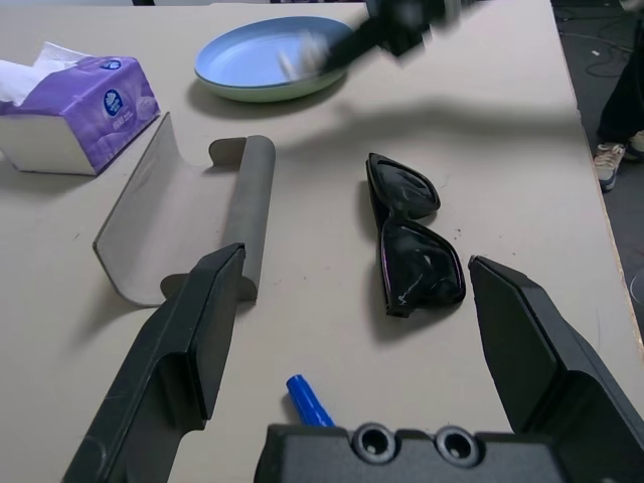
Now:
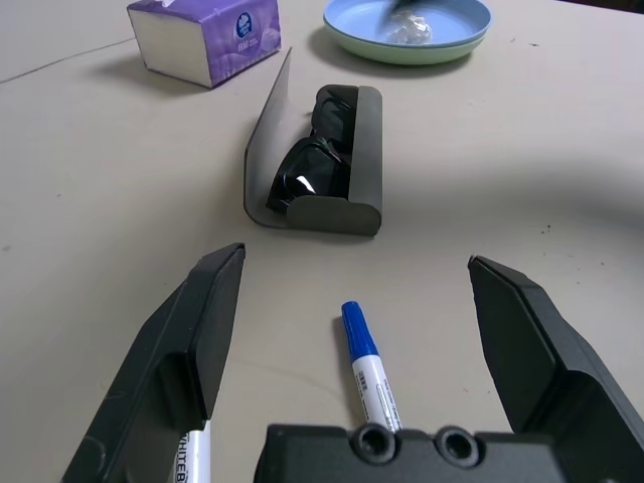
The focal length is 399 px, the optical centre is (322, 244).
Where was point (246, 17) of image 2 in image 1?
[112, 94]
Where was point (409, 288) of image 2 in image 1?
[347, 338]
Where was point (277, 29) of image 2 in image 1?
[150, 95]
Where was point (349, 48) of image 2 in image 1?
[230, 97]
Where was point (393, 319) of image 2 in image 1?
[341, 377]
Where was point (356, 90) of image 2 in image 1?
[244, 141]
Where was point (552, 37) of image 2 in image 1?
hidden
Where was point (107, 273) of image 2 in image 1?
[21, 428]
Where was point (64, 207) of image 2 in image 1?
out of view
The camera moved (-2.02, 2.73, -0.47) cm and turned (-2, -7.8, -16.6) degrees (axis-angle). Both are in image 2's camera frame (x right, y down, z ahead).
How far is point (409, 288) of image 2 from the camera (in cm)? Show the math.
In image 1: (347, 338)
Lens distortion: small
Without the rotation = (347, 338) rotated by (2, 7.8, 16.6) degrees = (375, 336)
Disparity in y = 336 - 288 = 48 px
Pixels from centre = 336 - 244 = 92 px
Depth = (focal length * move down - pixels from centre * move ahead) / disparity = (399 * 2.73 - 92 * (-0.47)) / 48 = (1089.27 - (-43.24)) / 48 = 1132.51 / 48 = 23.6 cm
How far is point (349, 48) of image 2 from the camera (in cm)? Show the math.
In image 1: (230, 97)
Lens distortion: small
Without the rotation = (230, 97) rotated by (2, 7.8, 16.6) degrees = (332, 71)
Disparity in y = 71 - 48 = 23 px
Pixels from centre = 71 - 244 = -173 px
Depth = (focal length * move down - pixels from centre * move ahead) / disparity = (399 * 2.73 - (-173) * (-0.47)) / 23 = (1089.27 - 81.31) / 23 = 1007.96 / 23 = 43.8 cm
